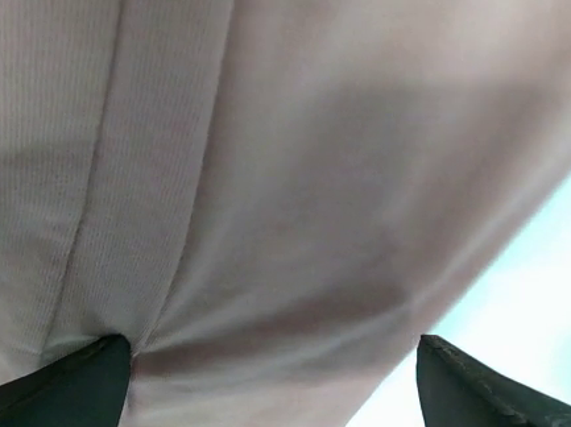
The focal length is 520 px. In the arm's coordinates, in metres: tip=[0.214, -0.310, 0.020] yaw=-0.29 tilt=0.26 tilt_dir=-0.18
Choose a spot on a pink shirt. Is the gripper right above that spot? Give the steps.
Pink shirt: at (272, 164)
Where the gripper would land: (269, 345)
Gap right in the picture ≈ 0.003 m
Gap up in the picture ≈ 0.059 m
Picture right, in the arm's axes = (cos(yaw), sin(yaw)) = (cos(-0.29), sin(-0.29)) = (0.958, -0.286)
Picture up, in the arm's axes = (-sin(yaw), cos(yaw)) = (0.286, 0.958)
Move = gap right * picture right + gap up * picture up = 0.003 * (0.958, -0.286) + 0.059 * (0.286, 0.958) = (0.020, 0.056) m
Target = tip + move = (0.214, -0.310) + (0.020, 0.056) = (0.234, -0.254) m
Distance to move = sqrt(0.020^2 + 0.056^2) = 0.059 m
Lined up (within 0.02 m)? 0.059 >= 0.02, so no
